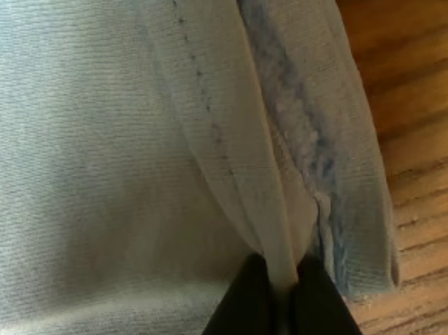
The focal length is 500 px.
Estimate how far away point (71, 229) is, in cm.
9.1
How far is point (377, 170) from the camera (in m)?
0.090
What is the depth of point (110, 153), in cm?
8.8
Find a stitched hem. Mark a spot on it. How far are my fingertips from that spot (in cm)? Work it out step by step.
Where the fingertips would meet: at (280, 284), depth ≈ 9.5 cm
Stitched hem: at (286, 133), depth ≈ 8.8 cm
Ahead = object depth − fingertip depth = 8.8 − 9.5 = -0.7 cm
Right of the fingertips ≈ 0.1 cm
Down from the fingertips ≈ -2.9 cm
Total distance = √(ahead² + right² + down²) = √((-0.7)² + 0.1² + (-2.9)²) = 3.0 cm
